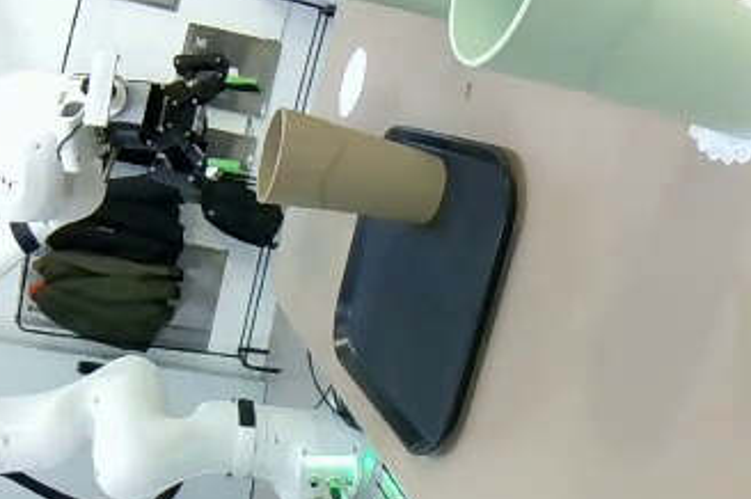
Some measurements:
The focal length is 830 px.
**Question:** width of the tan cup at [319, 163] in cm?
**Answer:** ~6.8 centimetres.

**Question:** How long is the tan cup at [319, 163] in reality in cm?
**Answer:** ~17.2 centimetres.

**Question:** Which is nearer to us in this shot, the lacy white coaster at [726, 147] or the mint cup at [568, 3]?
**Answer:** The mint cup.

